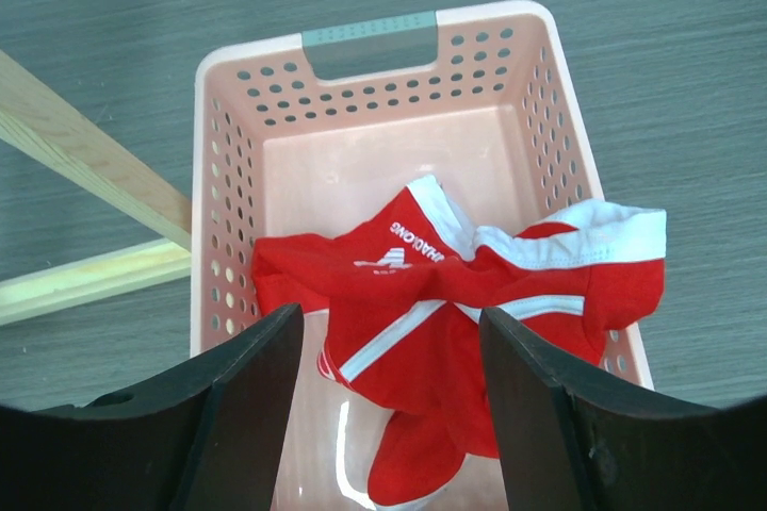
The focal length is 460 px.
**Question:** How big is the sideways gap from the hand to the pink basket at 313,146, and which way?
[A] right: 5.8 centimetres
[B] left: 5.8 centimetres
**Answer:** [B] left: 5.8 centimetres

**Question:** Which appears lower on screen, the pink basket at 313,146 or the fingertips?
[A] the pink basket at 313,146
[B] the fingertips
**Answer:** [B] the fingertips

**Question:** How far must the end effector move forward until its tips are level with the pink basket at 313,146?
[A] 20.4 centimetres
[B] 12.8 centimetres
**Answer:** [A] 20.4 centimetres

